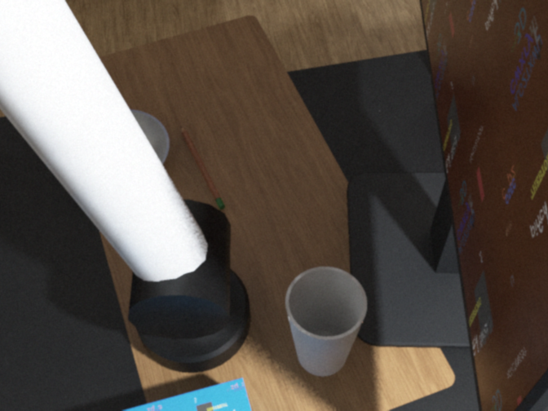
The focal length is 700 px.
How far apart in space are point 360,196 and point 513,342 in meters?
0.380

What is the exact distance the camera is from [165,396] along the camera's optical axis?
69.4cm

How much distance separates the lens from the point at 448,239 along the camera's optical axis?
69.9cm

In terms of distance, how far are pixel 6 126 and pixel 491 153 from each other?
0.651 m

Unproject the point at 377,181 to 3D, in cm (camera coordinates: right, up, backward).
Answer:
(12.3, 2.8, -82.7)

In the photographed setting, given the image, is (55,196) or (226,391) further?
(55,196)

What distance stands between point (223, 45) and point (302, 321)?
1.501ft

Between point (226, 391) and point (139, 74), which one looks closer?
point (226, 391)

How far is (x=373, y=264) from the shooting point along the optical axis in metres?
0.764

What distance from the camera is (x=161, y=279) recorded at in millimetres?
593

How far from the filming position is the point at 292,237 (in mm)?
797

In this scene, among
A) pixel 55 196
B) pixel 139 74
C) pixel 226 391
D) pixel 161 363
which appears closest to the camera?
pixel 226 391

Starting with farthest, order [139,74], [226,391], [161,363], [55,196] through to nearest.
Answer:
[139,74] → [55,196] → [161,363] → [226,391]

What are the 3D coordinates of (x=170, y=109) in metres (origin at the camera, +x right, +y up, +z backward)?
(-0.138, 0.127, -0.915)

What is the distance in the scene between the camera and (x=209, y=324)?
63.5cm

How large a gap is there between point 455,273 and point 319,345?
213 mm

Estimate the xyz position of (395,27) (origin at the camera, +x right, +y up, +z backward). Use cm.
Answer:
(34.3, 50.2, -197.1)

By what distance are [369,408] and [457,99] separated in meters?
0.306

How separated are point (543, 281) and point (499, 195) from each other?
10.0 centimetres

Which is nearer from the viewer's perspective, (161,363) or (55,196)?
(161,363)

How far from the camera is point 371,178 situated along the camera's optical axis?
32.66 inches

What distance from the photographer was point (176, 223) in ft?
1.829

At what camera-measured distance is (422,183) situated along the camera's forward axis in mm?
824
